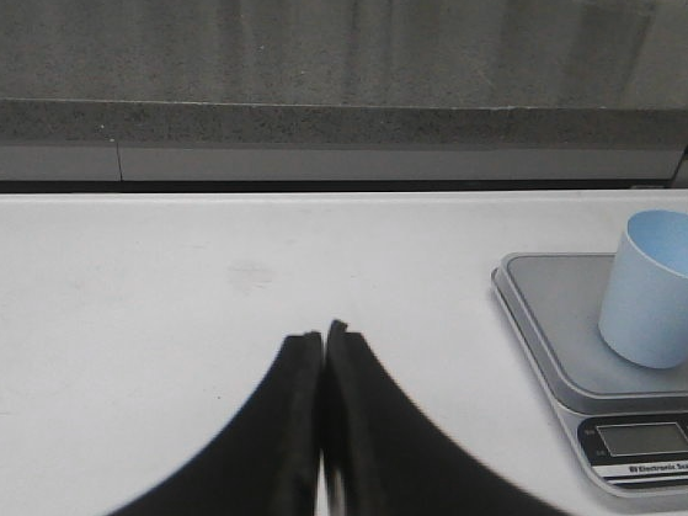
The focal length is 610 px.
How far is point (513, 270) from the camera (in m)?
0.466
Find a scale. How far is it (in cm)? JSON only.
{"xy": [636, 421], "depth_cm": 37.9}
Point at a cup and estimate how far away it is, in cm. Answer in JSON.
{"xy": [659, 301], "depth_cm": 35.8}
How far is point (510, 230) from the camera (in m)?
0.571
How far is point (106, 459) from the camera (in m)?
0.344
